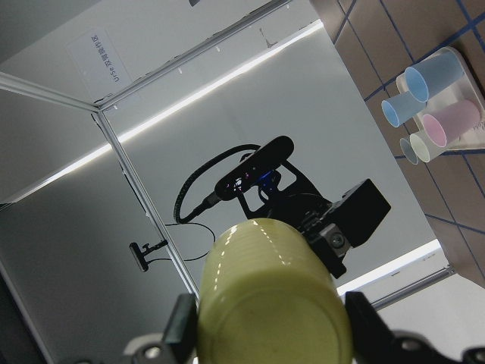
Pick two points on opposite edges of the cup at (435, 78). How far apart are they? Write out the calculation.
Physical size ≈ 6.5 cm
Opposite edges: (427, 59), (441, 90)
Size in pixels = √((441 − 427)² + (90 − 59)²) = 34 px
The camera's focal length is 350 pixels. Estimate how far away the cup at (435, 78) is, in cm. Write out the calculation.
Depth = focal length × physical size ÷ size in pixels = 350 × 6.5 ÷ 34 = 66.9 cm
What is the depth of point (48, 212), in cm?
279.9
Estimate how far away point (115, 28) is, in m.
2.689
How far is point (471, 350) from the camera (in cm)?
10.2
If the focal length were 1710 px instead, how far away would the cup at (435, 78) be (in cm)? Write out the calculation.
Depth = focal length × physical size ÷ size in pixels = 1710 × 6.5 ÷ 34 = 326.9 cm
